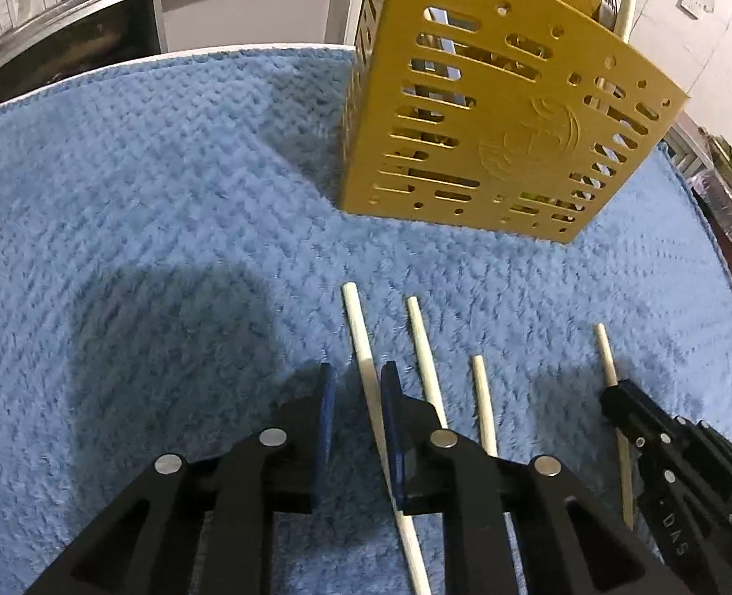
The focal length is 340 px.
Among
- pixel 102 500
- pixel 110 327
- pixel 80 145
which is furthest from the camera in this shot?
pixel 80 145

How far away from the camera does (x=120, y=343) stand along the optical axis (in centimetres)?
11.8

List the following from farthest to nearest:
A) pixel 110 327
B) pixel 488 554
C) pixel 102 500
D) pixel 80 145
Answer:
1. pixel 80 145
2. pixel 110 327
3. pixel 102 500
4. pixel 488 554

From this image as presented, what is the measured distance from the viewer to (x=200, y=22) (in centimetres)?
60.2

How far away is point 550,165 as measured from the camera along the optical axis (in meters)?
0.138

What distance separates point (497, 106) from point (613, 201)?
8.33 inches

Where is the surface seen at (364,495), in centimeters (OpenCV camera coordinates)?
(0.0, 7.5, 11.4)

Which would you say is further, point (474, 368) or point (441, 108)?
point (474, 368)

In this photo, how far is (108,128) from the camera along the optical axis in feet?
0.552

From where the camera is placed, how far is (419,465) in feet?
0.247

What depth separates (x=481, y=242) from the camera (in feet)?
0.587

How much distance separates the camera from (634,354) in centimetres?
17.0

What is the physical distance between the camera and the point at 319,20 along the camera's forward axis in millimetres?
842

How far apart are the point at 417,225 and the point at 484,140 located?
60mm

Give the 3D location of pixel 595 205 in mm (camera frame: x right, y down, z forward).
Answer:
(135, -53, 161)

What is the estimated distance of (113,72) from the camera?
19.6 cm

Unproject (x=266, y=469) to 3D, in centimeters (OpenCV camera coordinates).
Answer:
(-2.1, 3.7, 6.5)

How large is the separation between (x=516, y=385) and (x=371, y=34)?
0.160 m

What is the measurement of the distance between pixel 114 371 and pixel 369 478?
4.47 inches

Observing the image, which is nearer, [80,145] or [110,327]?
[110,327]

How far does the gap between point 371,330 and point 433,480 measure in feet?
0.263

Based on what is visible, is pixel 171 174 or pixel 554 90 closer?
pixel 554 90

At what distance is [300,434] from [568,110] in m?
0.153
